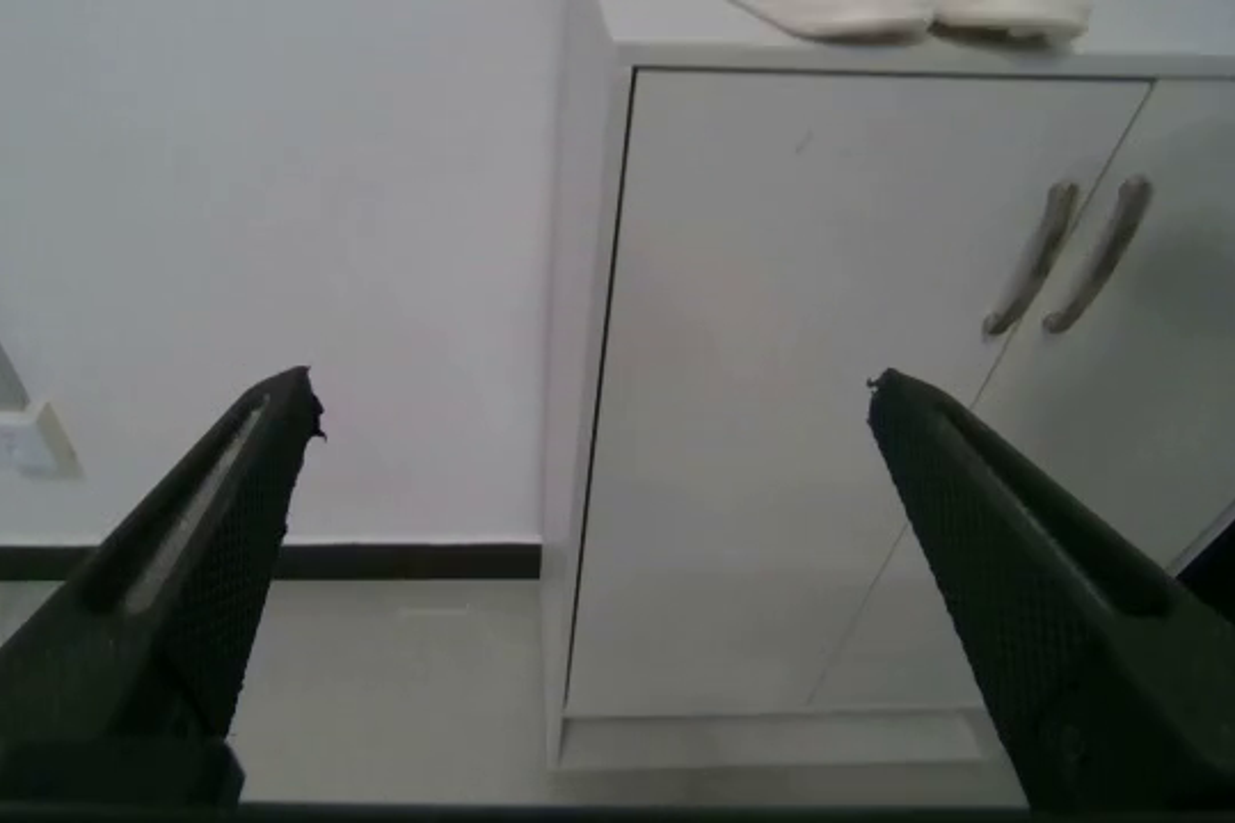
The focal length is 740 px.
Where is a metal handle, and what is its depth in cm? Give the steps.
Location: (1137, 190)
Edge pixels: (1056, 333), (1146, 179)
Apparent span = √((1146 − 1056)² + (333 − 179)²) = 178 px
True span ≈ 10.2 cm
Depth = focal length × true span / apparent span = 740 × 10.2 / 178 = 42.4 cm
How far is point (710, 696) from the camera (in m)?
0.817
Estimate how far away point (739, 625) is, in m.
0.721
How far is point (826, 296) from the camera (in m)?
0.463
